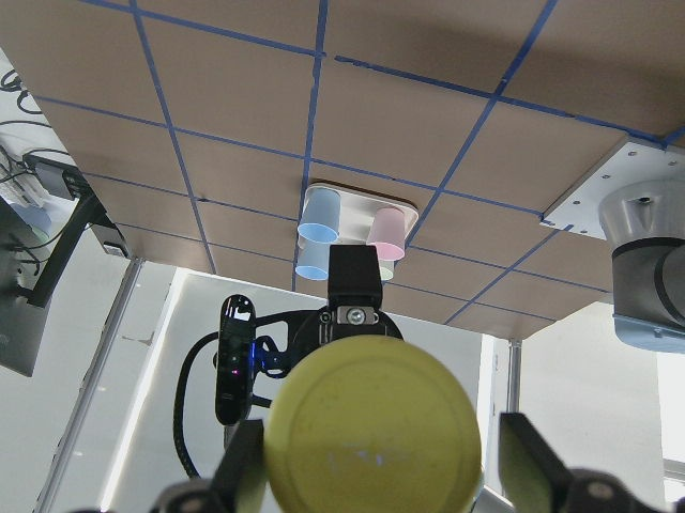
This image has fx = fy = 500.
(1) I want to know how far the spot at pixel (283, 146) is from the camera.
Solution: About 84.1 centimetres from the camera.
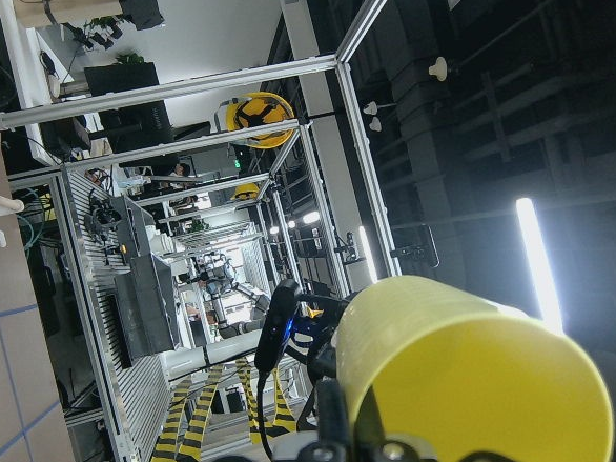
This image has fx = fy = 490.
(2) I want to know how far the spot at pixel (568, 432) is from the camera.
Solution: About 15.4 centimetres from the camera.
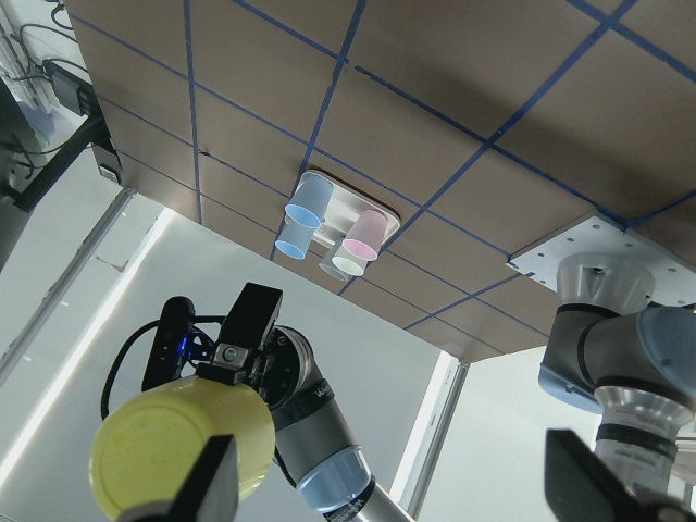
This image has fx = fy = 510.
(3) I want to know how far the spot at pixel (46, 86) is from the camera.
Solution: About 129.1 centimetres from the camera.
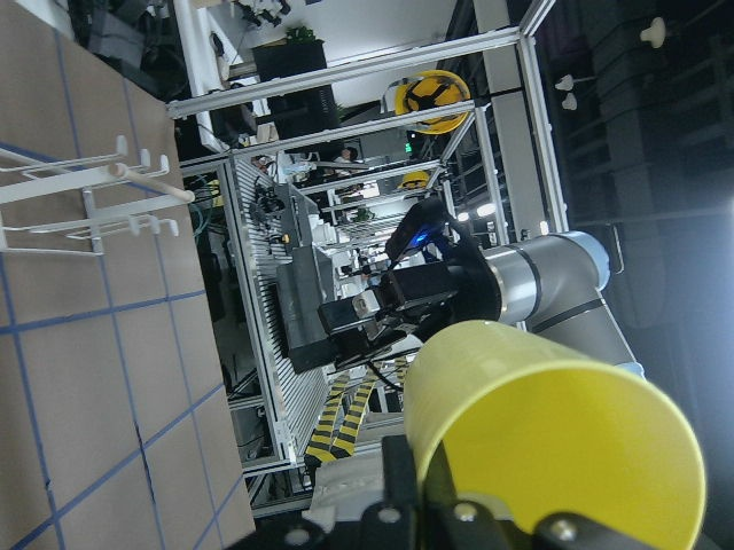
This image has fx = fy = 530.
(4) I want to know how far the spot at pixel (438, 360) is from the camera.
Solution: About 17.4 centimetres from the camera.
